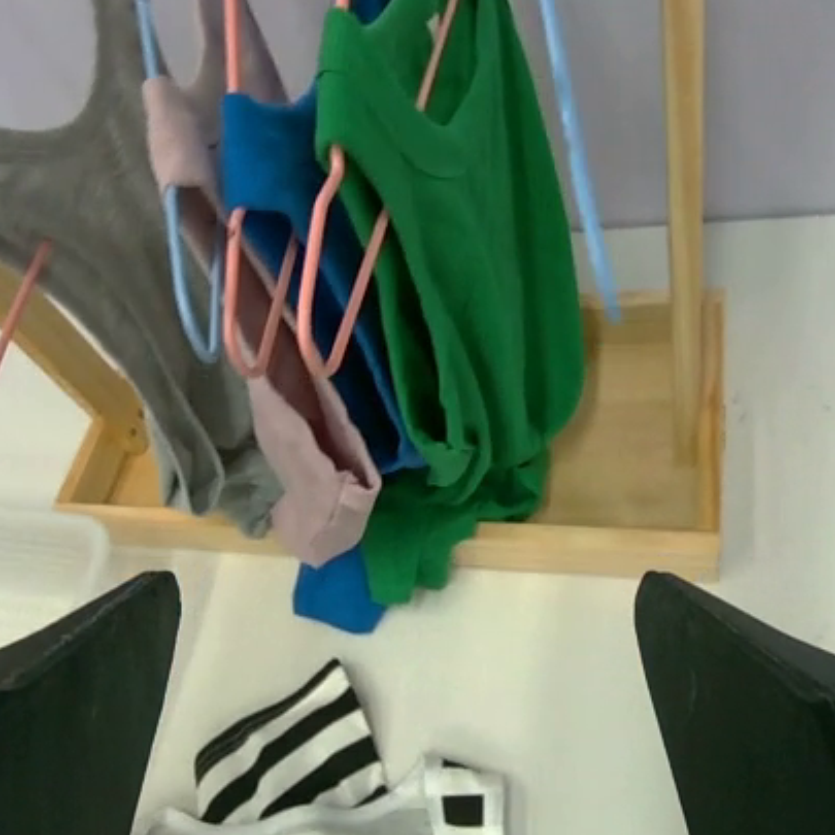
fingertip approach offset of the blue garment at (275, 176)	0.205 meters
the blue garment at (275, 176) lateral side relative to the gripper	left
